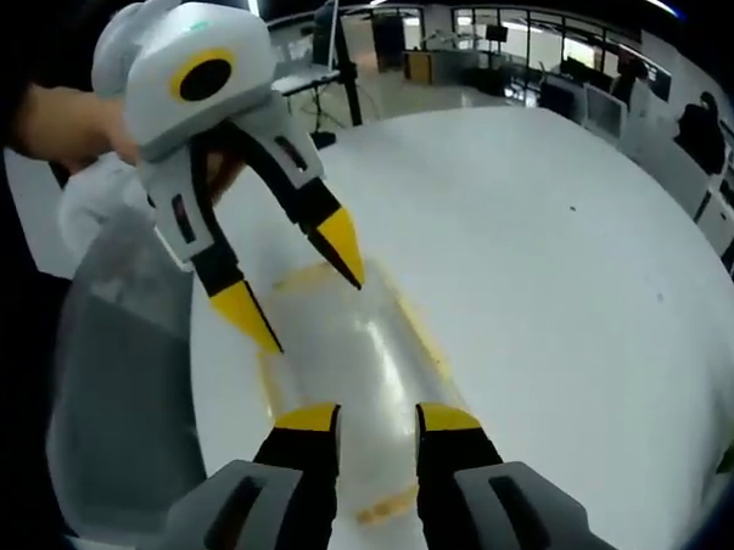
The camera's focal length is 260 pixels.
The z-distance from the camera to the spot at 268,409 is 0.208 metres.
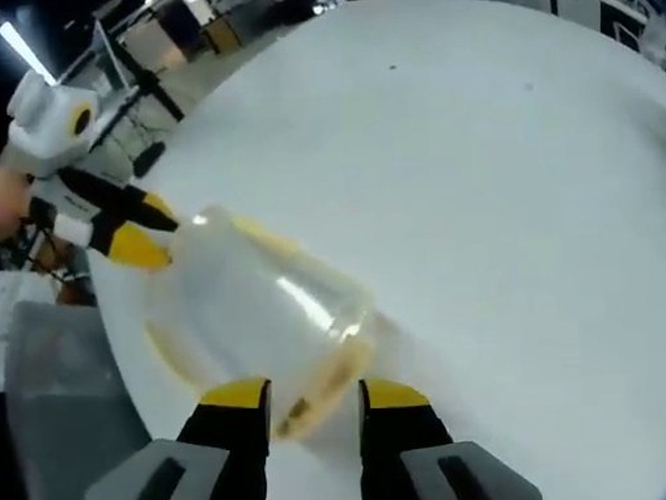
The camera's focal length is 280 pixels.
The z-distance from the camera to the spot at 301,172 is 0.303 metres.
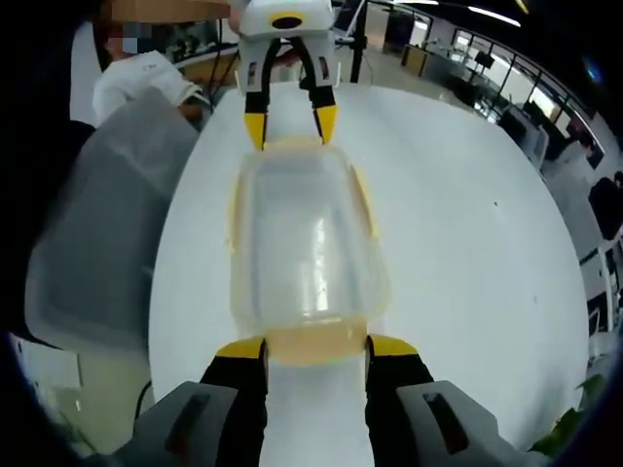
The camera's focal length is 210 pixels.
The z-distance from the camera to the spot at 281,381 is 0.166 metres.
